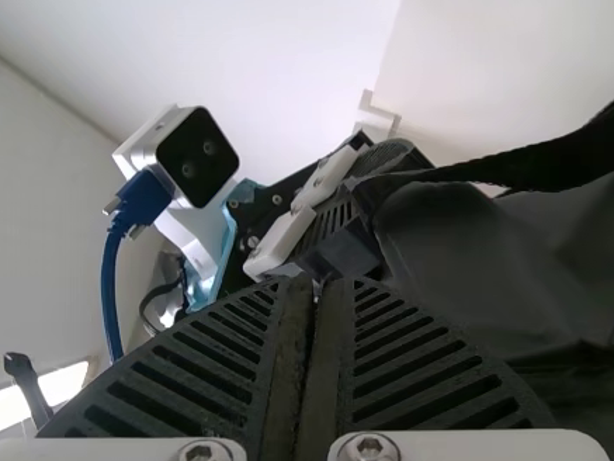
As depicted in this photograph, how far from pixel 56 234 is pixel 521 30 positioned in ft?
8.895

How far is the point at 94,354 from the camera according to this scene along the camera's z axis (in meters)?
3.363

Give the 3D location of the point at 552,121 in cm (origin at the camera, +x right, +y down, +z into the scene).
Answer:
(30.6, -13.6, 66.6)

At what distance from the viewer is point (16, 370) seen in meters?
1.828

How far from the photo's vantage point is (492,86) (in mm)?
645

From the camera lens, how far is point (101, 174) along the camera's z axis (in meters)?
3.033

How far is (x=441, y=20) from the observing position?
22.08 inches

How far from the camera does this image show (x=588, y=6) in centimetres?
45.1

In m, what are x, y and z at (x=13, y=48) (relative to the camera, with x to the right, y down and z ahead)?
(-1.011, -0.628, 2.022)

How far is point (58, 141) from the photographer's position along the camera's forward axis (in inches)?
105.33

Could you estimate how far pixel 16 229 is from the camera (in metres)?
2.567

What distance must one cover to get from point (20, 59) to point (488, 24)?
201.2cm

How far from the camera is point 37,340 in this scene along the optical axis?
9.402 feet

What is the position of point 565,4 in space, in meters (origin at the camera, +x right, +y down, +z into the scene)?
(0.222, -0.194, 0.461)

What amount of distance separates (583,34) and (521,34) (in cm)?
5.9
